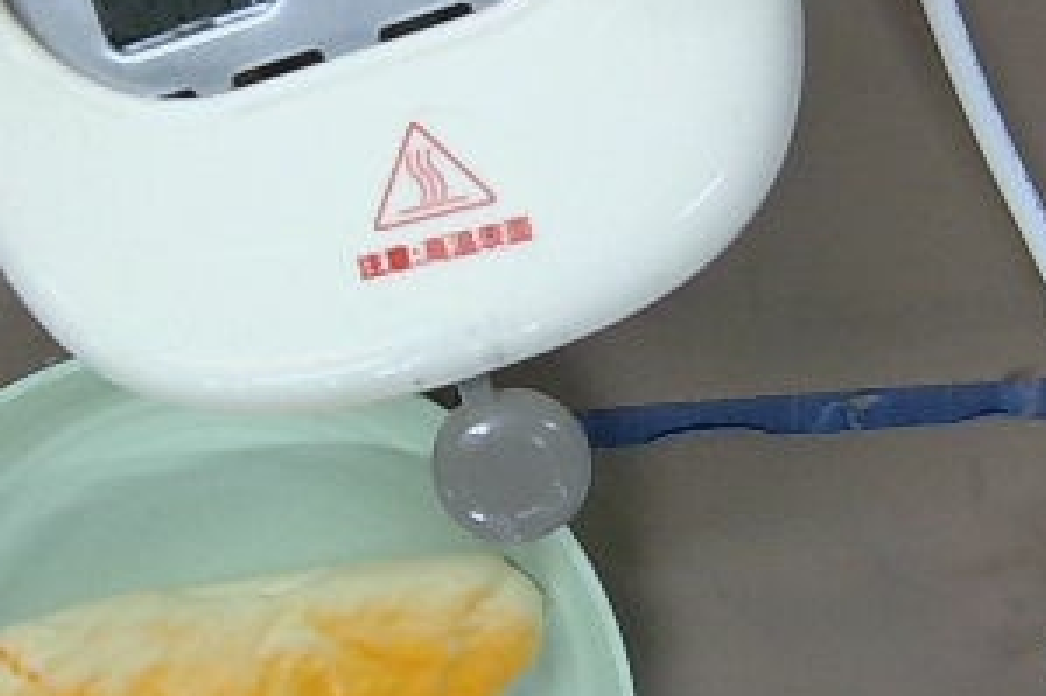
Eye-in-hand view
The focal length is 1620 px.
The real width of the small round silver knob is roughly 2.5 centimetres.
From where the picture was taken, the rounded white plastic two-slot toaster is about 22.5 centimetres away.
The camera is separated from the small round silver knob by 24.7 centimetres.
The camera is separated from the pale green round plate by 39.5 centimetres.
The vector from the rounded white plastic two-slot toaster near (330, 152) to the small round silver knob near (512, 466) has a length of 5.7 centimetres.
